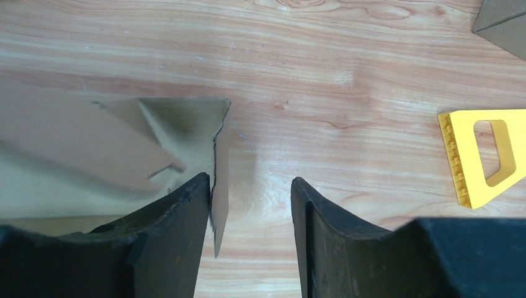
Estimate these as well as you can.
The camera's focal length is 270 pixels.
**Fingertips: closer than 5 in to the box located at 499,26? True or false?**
false

